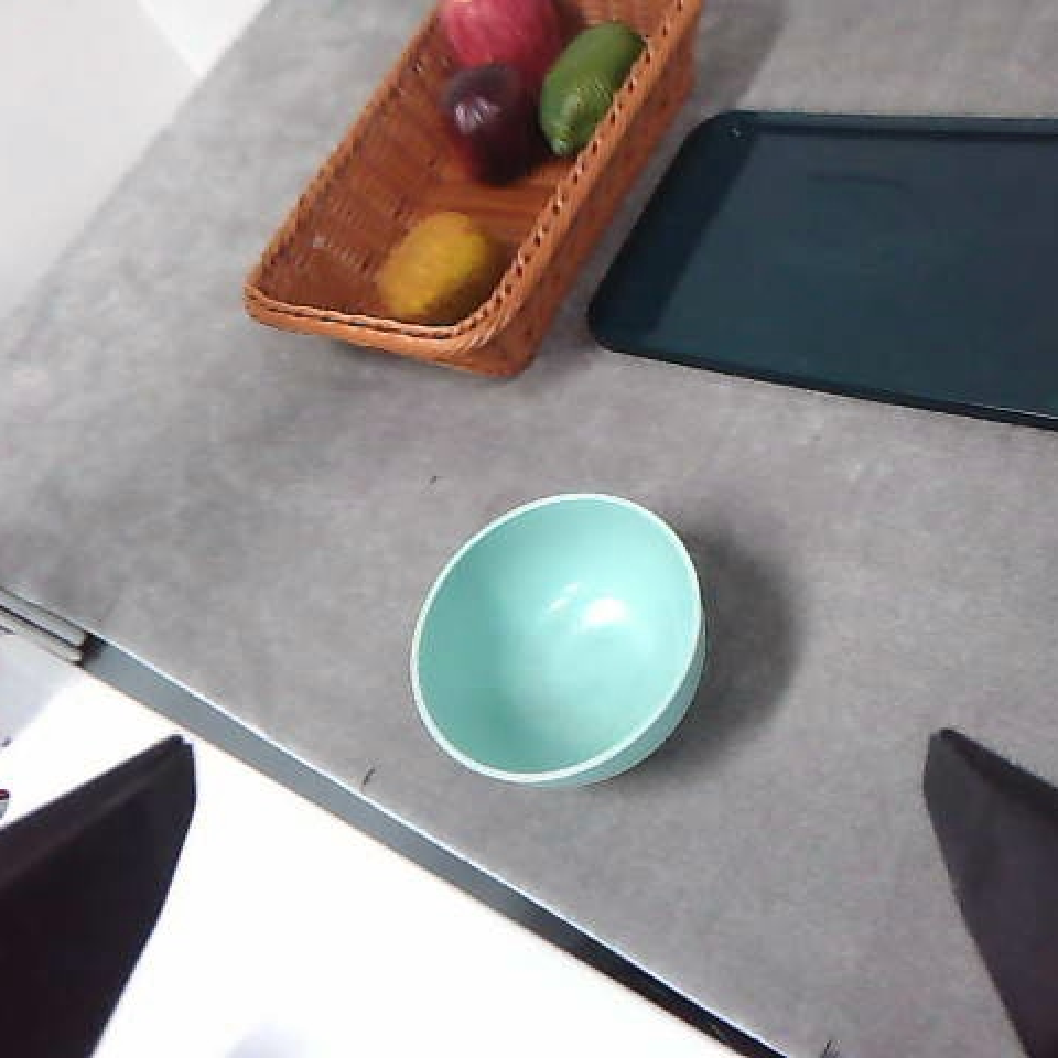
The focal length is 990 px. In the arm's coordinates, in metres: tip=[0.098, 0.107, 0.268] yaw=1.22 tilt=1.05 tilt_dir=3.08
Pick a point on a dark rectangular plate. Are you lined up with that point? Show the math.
Dark rectangular plate: pixel (915, 267)
Going straight down, the gripper lands at: (923, 1046)
Gap right in the image ≈ 0.061 m
Gap up in the image ≈ 0.315 m
Image right, in the arm's axes = (cos(yaw), sin(yaw)) = (cos(1.22), sin(1.22)) = (0.344, 0.939)
Image up, in the arm's axes = (-sin(yaw), cos(yaw)) = (-0.939, 0.344)
Move = gap right · image right + gap up · image up = 0.061 · (0.344, 0.939) + 0.315 · (-0.939, 0.344) = (-0.275, 0.166) m
Target = tip + move = (0.098, 0.107) + (-0.275, 0.166) = (-0.177, 0.273) m
Distance to move = √((-0.275)² + 0.166²) = 0.321 m
Lined up (within 0.02 m)? 0.321 ≥ 0.02, so no
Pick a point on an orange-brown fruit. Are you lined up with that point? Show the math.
Orange-brown fruit: pixel (437, 267)
Going straight down, the gripper lands at: (923, 1046)
Gap right in the image ≈ -0.162 m
Gap up in the image ≈ 0.364 m
Image right, in the arm's axes = (cos(yaw), sin(yaw)) = (cos(1.22), sin(1.22)) = (0.344, 0.939)
Image up, in the arm's axes = (-sin(yaw), cos(yaw)) = (-0.939, 0.344)
Move = gap right · image right + gap up · image up = -0.162 · (0.344, 0.939) + 0.364 · (-0.939, 0.344) = (-0.398, -0.027) m
Target = tip + move = (0.098, 0.107) + (-0.398, -0.027) = (-0.300, 0.080) m
Distance to move = √((-0.398)² + (-0.027)²) = 0.399 m
Lined up (within 0.02 m)? 0.399 ≥ 0.02, so no
